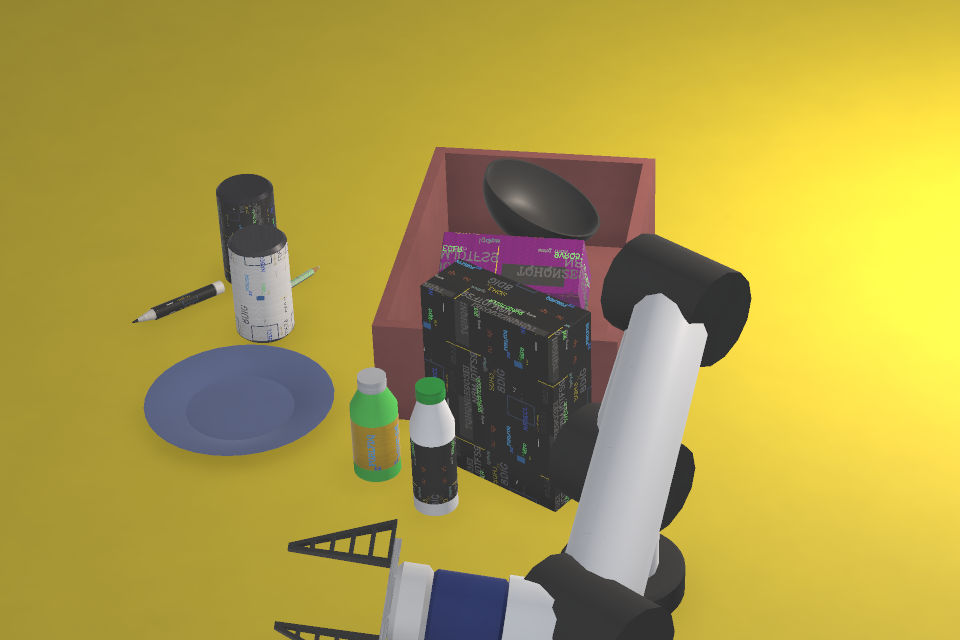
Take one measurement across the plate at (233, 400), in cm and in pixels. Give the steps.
Actual span ≈ 20.5 cm
Endpoints: (145, 400), (333, 400)
Apparent span = 333 − 145 = 188 px
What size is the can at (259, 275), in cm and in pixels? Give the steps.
Actual span ≈ 13.3 cm
Endpoints: (255, 225), (266, 342)
Apparent span = √((266 − 255)² + (342 − 225)²) = 118 px
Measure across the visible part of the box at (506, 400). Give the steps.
Actual span ≈ 22.6 cm
Endpoints: (505, 277), (507, 489)
Apparent span = √((507 − 505)² + (489 − 277)²) = 212 px
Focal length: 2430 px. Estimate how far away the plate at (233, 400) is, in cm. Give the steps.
Depth = focal length × actual span ÷ apparent span = 2430 × 20.5 ÷ 188 = 265.0 cm
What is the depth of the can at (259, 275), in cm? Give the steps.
Depth = focal length × actual span ÷ apparent span = 2430 × 13.3 ÷ 118 = 273.9 cm
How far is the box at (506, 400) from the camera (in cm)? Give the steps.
Depth = focal length × actual span ÷ apparent span = 2430 × 22.6 ÷ 212 = 259.0 cm
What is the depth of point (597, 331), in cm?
274.0
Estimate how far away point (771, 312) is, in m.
2.766
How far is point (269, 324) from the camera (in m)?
2.729
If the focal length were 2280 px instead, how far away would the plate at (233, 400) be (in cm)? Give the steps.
Depth = focal length × actual span ÷ apparent span = 2280 × 20.5 ÷ 188 = 248.6 cm
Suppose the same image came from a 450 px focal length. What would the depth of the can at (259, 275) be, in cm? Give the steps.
Depth = focal length × actual span ÷ apparent span = 450 × 13.3 ÷ 118 = 50.7 cm
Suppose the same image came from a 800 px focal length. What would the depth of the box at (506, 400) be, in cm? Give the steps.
Depth = focal length × actual span ÷ apparent span = 800 × 22.6 ÷ 212 = 85.3 cm
